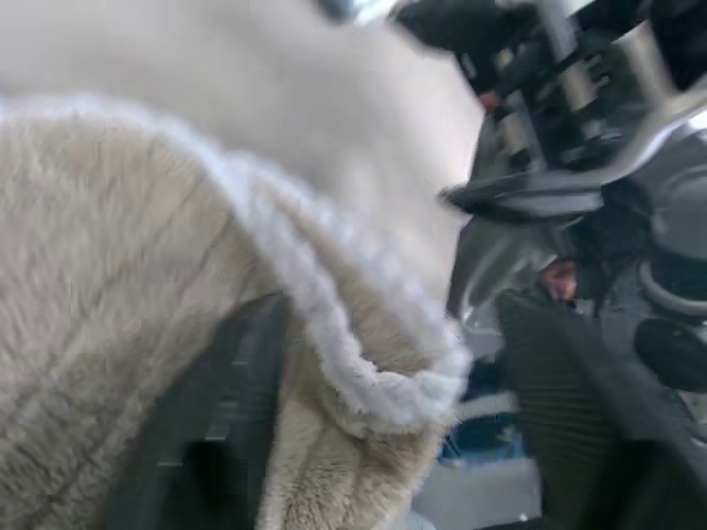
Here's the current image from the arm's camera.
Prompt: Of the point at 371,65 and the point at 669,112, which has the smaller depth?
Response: point at 669,112

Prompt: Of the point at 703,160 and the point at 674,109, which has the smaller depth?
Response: point at 674,109

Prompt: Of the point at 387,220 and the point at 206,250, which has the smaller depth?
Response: point at 206,250

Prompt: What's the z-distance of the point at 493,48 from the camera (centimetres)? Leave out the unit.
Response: 19.1

